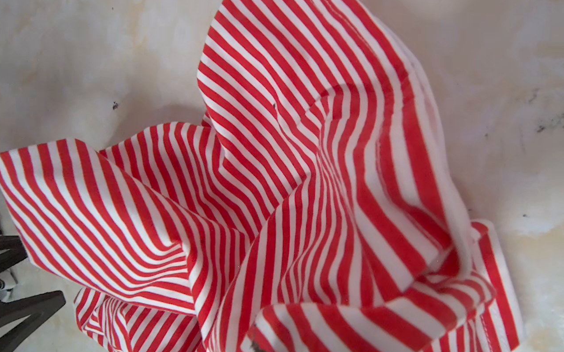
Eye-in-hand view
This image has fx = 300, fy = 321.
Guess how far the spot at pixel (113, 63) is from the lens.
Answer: roughly 29.0 centimeters
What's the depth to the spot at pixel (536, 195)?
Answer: roughly 13.3 centimeters
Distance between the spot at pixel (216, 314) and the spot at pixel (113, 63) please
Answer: roughly 23.0 centimeters
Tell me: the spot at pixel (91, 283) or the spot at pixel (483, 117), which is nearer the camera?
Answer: the spot at pixel (483, 117)
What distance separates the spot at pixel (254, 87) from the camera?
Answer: roughly 19.2 centimeters
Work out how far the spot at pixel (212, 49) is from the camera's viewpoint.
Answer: roughly 19.9 centimeters
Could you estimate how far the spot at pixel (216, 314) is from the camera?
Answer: roughly 18.7 centimeters
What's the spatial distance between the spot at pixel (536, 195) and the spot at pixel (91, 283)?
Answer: roughly 27.8 centimeters
